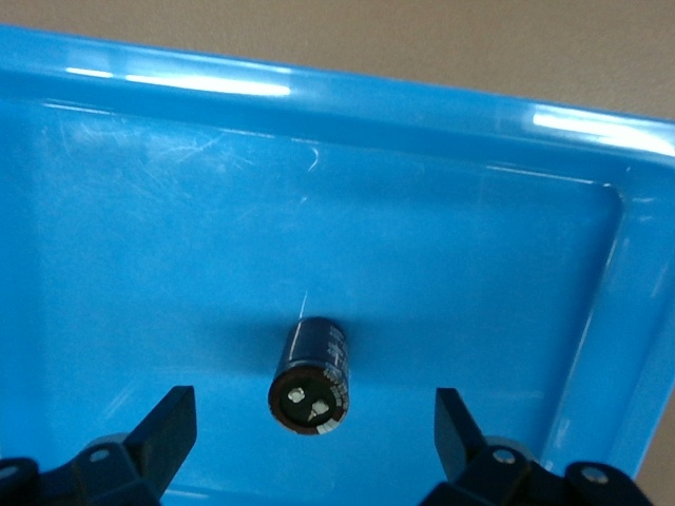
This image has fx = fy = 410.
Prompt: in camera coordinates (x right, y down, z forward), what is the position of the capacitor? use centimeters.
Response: (-1.2, 4.2, 14.7)

